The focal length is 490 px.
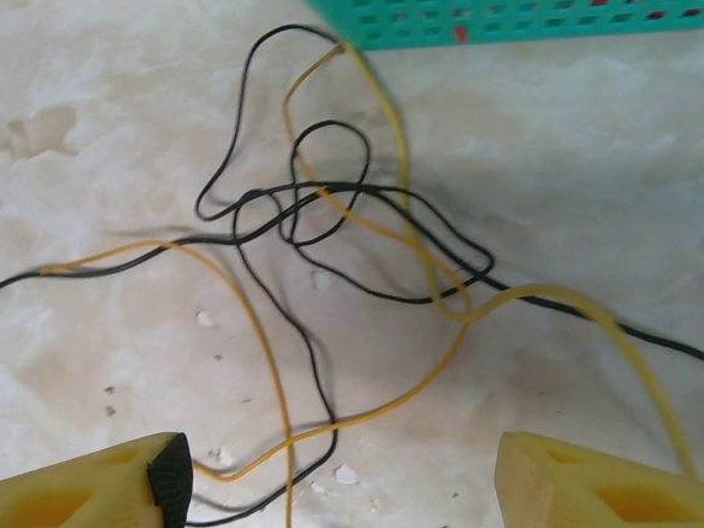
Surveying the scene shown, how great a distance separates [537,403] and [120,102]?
0.220 m

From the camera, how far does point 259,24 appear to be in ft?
0.713

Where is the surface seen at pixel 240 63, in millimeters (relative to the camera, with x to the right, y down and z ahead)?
(-50, -89, 215)

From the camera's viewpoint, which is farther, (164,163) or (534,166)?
(164,163)

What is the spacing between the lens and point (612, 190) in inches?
6.93

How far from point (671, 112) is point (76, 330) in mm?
251

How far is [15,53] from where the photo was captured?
0.242 metres

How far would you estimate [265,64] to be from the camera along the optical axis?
21.3 cm

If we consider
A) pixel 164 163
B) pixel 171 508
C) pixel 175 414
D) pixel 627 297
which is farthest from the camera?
pixel 164 163

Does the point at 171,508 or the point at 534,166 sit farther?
the point at 534,166

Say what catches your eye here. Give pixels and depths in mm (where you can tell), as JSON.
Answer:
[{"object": "teal basket", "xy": [500, 4], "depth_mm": 157}, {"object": "yellow-orange wire", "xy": [549, 293]}]

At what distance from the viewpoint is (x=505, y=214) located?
18.1cm

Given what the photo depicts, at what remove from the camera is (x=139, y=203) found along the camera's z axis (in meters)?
0.212

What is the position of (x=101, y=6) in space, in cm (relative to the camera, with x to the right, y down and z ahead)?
(-12.4, -12.7, 23.7)

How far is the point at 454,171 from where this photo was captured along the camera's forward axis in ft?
0.617

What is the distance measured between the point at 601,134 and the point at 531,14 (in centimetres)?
5.1

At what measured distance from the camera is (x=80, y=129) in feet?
0.740

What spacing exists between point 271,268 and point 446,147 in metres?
0.084
